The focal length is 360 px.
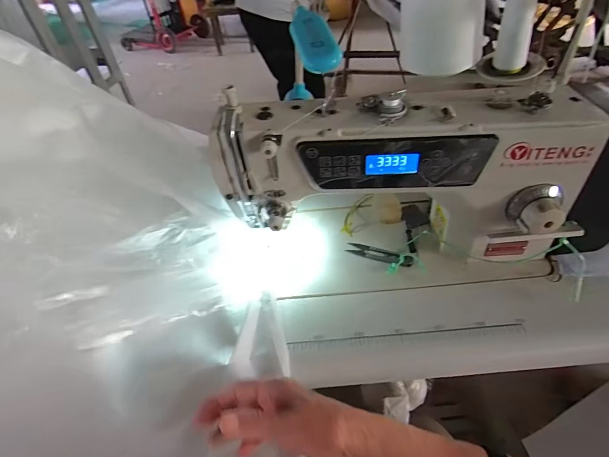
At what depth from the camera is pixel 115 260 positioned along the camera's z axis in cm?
39.7

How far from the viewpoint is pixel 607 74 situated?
1.588m

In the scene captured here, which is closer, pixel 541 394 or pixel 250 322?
pixel 250 322

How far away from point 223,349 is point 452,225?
0.320 m

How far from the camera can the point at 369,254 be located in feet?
1.680

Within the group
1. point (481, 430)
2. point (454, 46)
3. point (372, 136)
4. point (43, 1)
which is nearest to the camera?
point (372, 136)

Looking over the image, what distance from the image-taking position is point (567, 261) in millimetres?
431

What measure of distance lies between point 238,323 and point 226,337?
25 mm

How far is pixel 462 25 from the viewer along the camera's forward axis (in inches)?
23.33

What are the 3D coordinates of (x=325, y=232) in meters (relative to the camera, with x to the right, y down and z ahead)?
(0.034, 0.005, 0.555)

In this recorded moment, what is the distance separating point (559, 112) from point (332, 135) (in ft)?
0.771

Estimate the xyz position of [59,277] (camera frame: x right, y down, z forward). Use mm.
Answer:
(-217, 44, 342)

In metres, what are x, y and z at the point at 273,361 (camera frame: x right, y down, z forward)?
(-0.033, 0.149, 0.410)

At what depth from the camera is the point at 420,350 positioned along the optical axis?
492 millimetres

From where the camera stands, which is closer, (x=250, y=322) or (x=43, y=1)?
(x=250, y=322)

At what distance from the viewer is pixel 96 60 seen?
165.7 cm

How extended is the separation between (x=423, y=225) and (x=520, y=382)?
0.599 metres

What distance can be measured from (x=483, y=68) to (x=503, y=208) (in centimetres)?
36.4

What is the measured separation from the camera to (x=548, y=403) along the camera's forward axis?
831 millimetres

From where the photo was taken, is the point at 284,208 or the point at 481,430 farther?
the point at 481,430

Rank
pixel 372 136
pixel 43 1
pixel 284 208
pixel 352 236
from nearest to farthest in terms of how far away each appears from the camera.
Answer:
1. pixel 372 136
2. pixel 284 208
3. pixel 352 236
4. pixel 43 1

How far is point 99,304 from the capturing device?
1.186ft

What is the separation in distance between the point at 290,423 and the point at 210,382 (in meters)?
0.133
